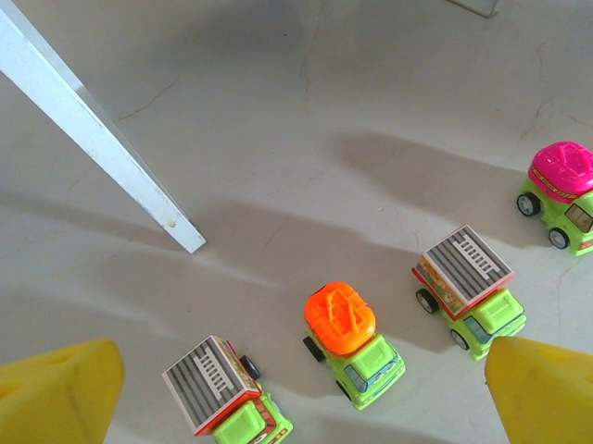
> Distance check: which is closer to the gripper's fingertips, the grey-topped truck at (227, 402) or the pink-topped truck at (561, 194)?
The grey-topped truck.
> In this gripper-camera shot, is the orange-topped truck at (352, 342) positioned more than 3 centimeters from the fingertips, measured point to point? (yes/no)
Yes.
